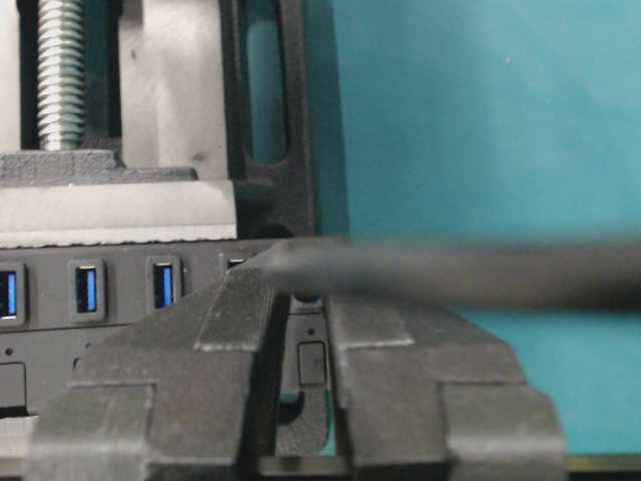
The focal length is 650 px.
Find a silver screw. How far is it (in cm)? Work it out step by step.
Position in the image: (61, 17)
Edge pixels: (38, 75), (83, 75)
Size in pixels = 83 − 38 = 45 px
Real size ≈ 1.3 cm
Depth = focal length × real size ÷ size in pixels = 650 × 1.3 ÷ 45 = 18.8 cm
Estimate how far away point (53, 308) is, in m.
0.18
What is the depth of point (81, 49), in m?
0.20
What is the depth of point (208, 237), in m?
0.19
